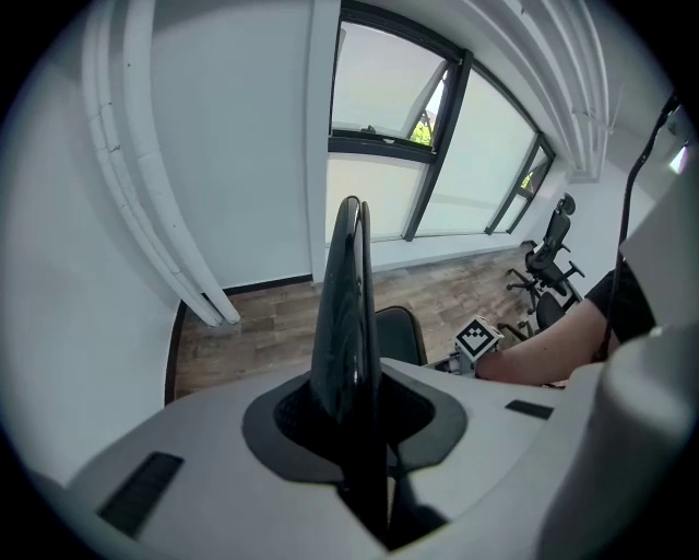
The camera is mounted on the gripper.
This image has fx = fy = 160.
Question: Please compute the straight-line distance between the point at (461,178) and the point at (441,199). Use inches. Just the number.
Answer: 12.2

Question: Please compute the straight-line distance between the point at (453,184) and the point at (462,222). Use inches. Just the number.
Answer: 27.3

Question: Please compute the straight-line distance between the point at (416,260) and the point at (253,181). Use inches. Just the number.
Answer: 56.8

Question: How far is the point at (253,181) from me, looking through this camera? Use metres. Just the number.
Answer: 0.631

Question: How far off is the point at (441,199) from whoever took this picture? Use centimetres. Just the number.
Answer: 148.2

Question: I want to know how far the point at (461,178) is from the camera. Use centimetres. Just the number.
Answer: 133.6

